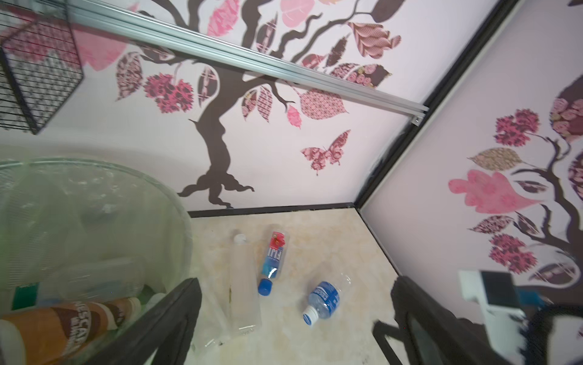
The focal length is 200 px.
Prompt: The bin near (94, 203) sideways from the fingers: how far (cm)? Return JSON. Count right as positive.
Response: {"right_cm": -26.5}

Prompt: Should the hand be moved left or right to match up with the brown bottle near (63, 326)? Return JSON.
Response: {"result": "left"}

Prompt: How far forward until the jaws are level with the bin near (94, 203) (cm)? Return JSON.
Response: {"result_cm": 16.8}

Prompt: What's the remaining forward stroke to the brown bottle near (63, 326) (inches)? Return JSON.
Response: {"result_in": 2.6}

